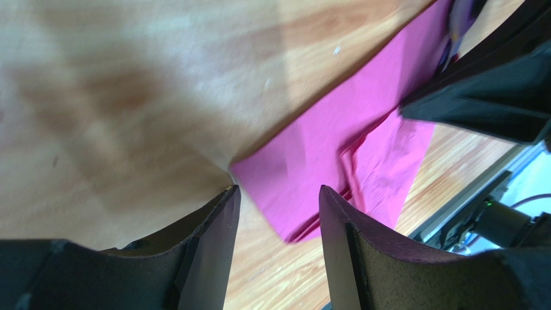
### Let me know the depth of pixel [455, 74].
17.8 cm.

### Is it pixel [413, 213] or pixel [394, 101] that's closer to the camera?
Pixel [394, 101].

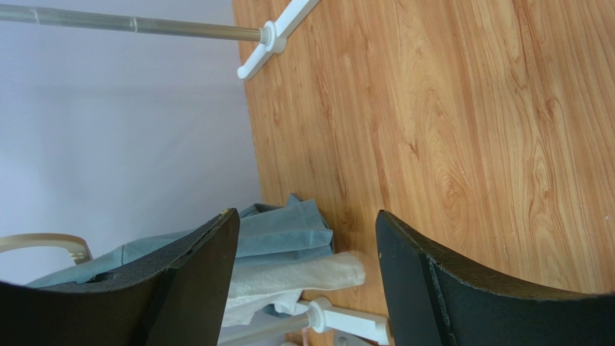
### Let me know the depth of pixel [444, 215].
35.4 cm.

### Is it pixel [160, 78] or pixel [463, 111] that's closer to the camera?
Pixel [463, 111].

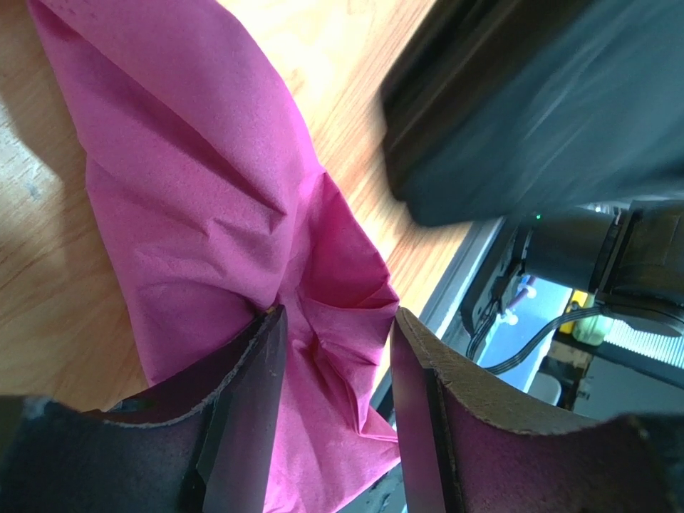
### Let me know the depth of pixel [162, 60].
8.4 cm.

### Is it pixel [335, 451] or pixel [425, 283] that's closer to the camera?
Pixel [335, 451].

